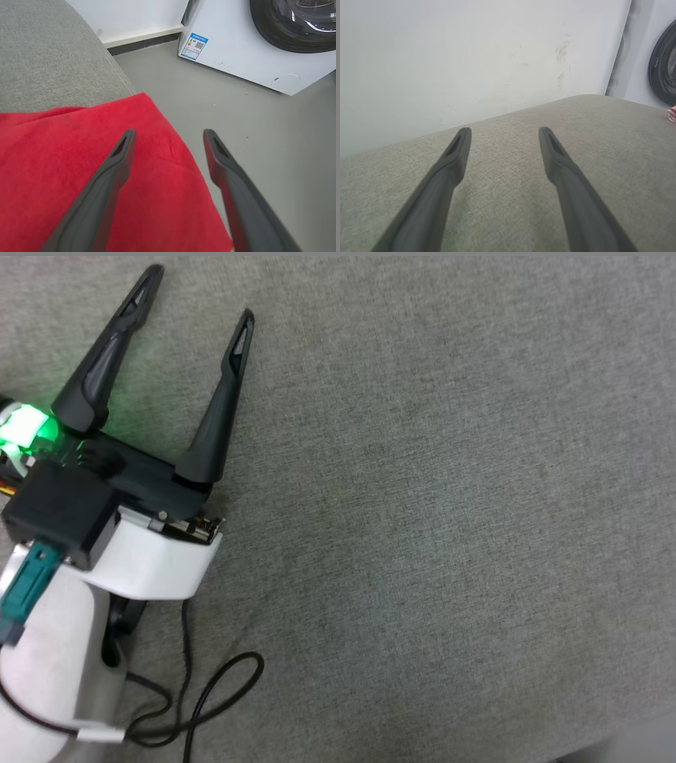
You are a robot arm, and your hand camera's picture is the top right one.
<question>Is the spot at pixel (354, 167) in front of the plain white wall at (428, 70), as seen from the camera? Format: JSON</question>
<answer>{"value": true}</answer>
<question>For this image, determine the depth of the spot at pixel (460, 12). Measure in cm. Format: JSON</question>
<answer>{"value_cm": 35.1}</answer>
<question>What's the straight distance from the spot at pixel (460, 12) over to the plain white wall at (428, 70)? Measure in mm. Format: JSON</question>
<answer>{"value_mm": 138}</answer>
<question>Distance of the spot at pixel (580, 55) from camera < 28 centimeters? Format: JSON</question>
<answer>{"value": false}</answer>
